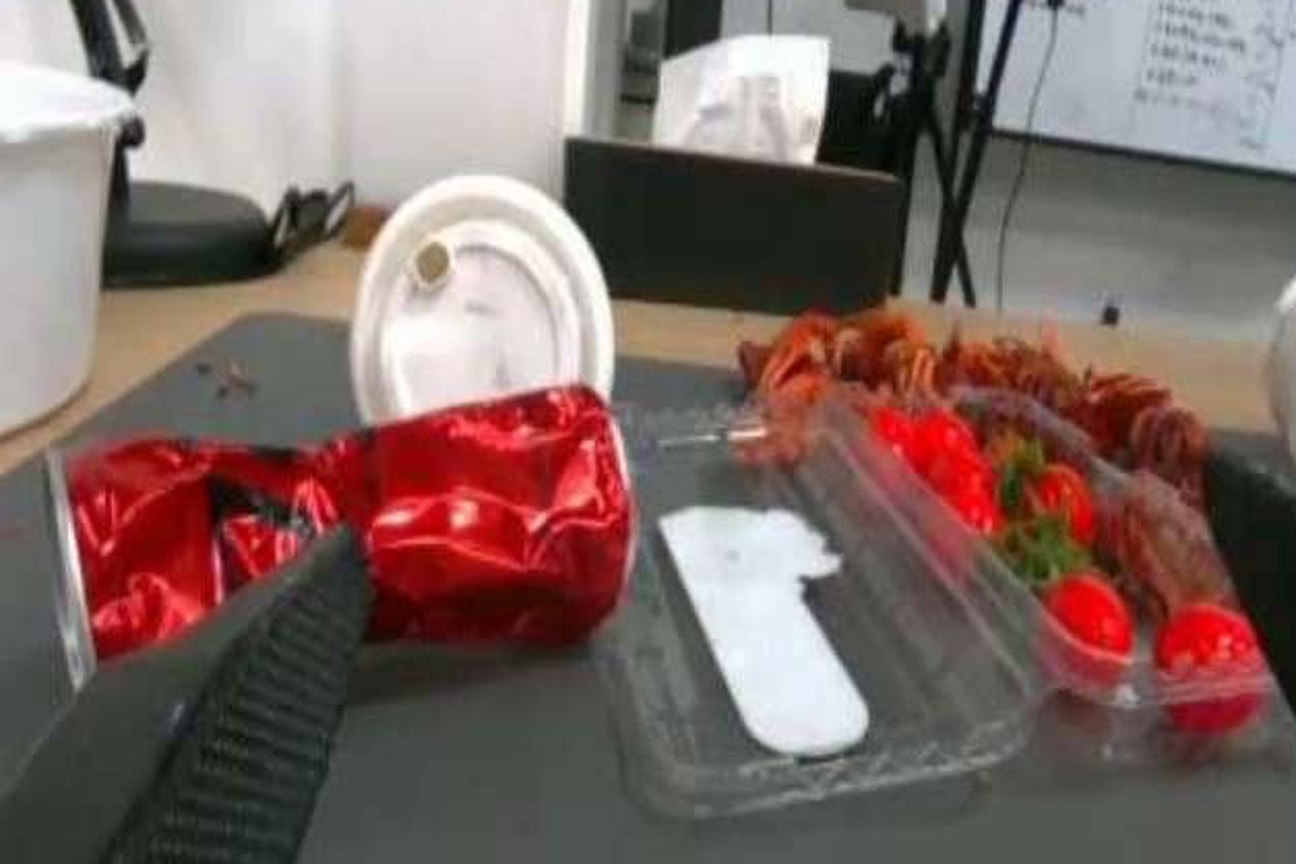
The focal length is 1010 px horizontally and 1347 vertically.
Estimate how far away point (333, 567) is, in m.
0.108
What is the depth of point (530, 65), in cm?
70.9
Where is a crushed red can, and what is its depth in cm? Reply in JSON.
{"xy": [484, 509], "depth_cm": 25.1}
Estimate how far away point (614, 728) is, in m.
0.251
